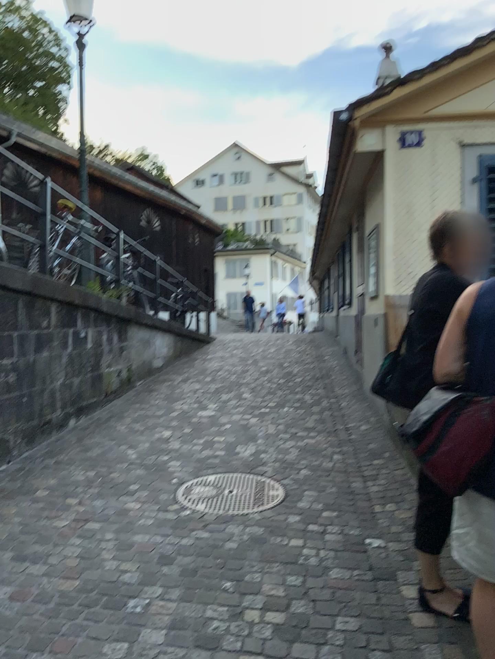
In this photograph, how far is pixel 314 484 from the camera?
3.86 meters

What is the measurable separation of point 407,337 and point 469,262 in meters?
0.39

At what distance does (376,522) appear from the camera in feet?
10.6

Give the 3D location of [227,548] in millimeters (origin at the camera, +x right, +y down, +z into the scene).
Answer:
(-103, 1194, 2889)

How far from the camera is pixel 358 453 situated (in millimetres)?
4551

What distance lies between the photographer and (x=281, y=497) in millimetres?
3617

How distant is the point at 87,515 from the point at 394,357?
83.5 inches

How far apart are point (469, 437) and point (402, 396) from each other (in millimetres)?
786

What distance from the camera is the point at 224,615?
7.54 feet

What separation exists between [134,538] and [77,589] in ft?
1.77

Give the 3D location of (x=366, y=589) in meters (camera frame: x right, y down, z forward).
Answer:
(0.55, 1.22, 2.50)

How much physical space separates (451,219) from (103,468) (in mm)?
3125

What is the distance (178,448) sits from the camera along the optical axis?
15.4ft

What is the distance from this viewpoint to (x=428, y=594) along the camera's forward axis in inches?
91.7

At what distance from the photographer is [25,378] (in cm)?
461

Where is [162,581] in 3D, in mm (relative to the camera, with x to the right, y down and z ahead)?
(-392, 1213, 2557)

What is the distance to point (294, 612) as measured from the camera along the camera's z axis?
2320 millimetres
